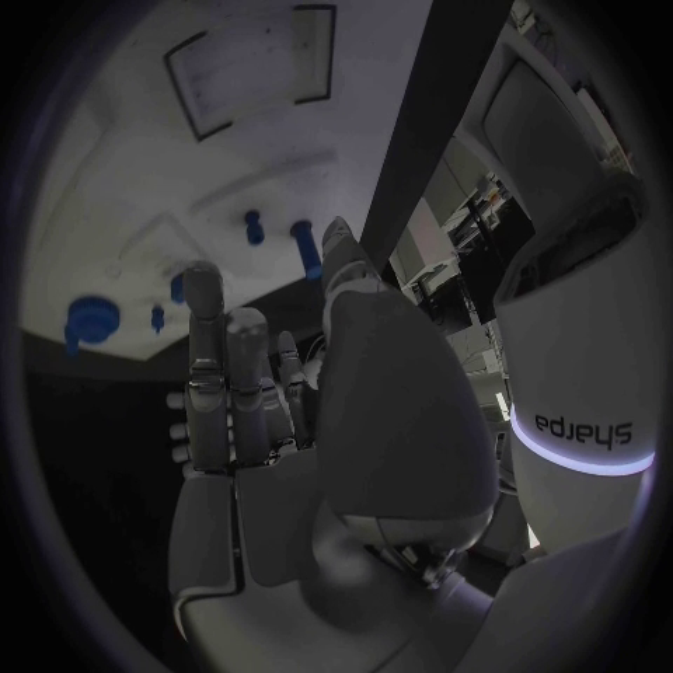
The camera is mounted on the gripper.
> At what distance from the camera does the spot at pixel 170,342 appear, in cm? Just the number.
22.7
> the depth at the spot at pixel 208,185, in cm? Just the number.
9.2
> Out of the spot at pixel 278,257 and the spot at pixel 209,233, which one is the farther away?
spot at pixel 278,257
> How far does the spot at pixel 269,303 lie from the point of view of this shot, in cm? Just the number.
28.6
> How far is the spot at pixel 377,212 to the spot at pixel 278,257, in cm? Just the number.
12.4
